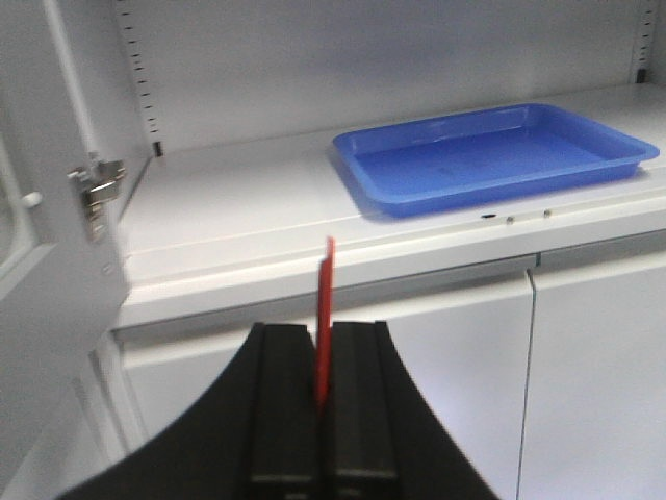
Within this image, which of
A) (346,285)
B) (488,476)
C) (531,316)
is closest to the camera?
(346,285)

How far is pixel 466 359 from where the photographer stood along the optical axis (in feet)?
1.85

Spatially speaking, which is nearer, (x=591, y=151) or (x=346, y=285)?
(x=346, y=285)

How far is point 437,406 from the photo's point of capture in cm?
58.5

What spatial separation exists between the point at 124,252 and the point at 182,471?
51.6 centimetres

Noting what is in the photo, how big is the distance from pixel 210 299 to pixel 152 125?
453 mm

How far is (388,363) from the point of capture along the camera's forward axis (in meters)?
0.10

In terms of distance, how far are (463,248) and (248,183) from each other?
31.9cm

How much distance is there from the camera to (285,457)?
3.07 inches

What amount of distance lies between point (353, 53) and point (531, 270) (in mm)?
477

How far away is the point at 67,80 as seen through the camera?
0.40 m

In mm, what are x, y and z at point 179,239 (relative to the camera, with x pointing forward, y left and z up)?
(566, 157, -14)

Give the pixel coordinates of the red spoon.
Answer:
[326,296]

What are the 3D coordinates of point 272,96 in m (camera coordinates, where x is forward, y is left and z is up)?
(0.852, 0.083, 0.216)

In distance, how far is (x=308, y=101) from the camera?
2.834ft

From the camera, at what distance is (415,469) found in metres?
0.07

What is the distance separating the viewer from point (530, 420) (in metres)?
0.62

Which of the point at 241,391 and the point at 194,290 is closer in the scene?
the point at 241,391
